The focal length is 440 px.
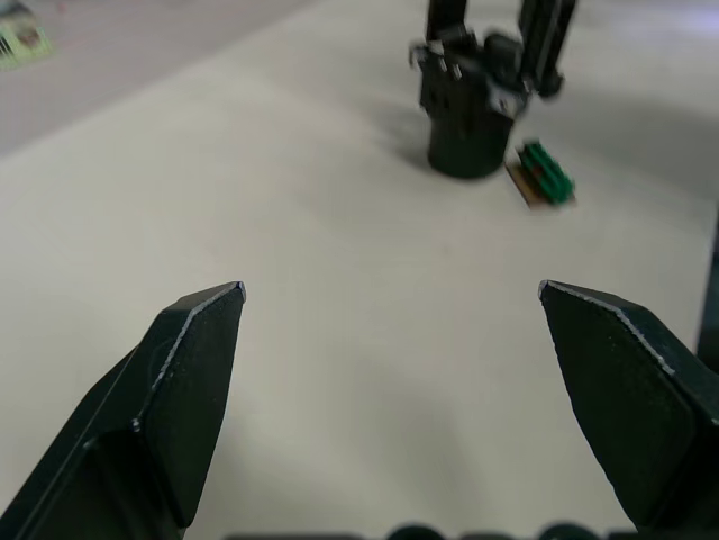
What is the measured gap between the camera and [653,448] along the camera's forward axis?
65mm

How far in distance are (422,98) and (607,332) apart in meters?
0.207

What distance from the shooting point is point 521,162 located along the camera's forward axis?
10.54 inches

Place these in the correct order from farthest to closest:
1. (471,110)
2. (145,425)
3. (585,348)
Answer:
1. (471,110)
2. (585,348)
3. (145,425)

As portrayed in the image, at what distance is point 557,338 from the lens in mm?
95

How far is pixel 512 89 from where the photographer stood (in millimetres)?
223

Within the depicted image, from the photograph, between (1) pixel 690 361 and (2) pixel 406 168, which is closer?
(1) pixel 690 361

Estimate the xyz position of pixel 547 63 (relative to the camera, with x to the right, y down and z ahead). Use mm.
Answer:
(92, -98, 214)

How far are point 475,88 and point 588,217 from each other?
9.3 centimetres

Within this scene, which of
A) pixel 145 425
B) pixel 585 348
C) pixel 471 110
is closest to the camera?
pixel 145 425

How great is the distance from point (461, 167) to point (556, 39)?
7.9 centimetres

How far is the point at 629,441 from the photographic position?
0.229ft

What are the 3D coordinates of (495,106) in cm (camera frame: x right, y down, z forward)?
(7.0, -8.1, 22.6)

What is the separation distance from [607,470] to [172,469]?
7.1cm

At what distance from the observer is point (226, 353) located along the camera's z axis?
89mm

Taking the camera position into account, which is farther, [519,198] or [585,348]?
[519,198]

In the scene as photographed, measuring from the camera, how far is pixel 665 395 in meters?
0.063

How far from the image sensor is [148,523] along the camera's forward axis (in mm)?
63

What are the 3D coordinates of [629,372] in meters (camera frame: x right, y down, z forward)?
(0.043, 0.017, 0.069)

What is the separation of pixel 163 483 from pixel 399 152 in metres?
0.252

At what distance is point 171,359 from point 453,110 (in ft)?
0.697

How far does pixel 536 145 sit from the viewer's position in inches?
10.13
